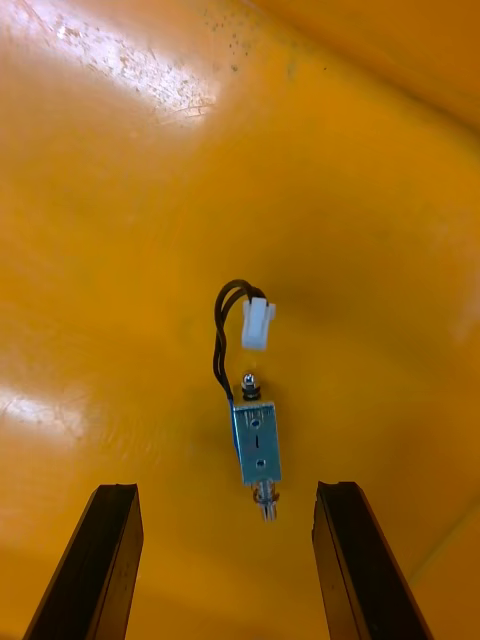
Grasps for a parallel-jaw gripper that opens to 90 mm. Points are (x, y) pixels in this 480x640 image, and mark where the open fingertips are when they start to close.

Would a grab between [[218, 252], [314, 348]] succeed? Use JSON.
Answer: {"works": true}

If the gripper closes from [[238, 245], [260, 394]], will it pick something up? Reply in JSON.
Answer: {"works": false, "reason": "blocked"}

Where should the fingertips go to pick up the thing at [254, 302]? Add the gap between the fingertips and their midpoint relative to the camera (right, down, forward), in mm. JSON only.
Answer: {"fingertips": [[208, 294], [300, 330]], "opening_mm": 32, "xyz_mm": [8, 1, 127]}

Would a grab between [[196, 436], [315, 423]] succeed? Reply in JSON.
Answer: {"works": true}

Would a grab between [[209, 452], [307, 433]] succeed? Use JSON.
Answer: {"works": true}

